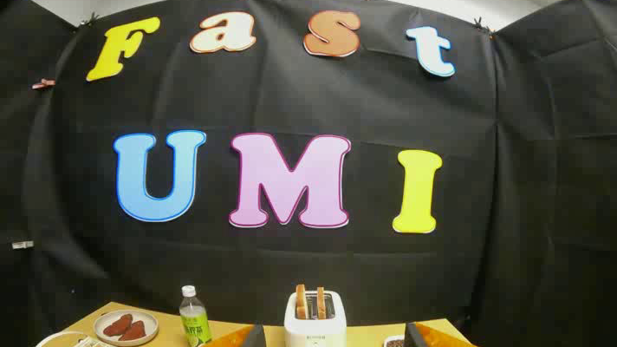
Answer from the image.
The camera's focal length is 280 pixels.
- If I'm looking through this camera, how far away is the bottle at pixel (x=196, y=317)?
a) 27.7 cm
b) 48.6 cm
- b)
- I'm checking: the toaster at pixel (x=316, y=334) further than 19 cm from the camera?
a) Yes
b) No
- a)
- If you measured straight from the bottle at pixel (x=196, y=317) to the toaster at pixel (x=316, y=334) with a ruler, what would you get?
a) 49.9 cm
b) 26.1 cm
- b)
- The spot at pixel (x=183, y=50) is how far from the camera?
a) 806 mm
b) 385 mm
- a)
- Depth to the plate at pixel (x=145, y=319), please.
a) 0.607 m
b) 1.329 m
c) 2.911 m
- a)
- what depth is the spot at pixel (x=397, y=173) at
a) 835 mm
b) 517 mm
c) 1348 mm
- a)
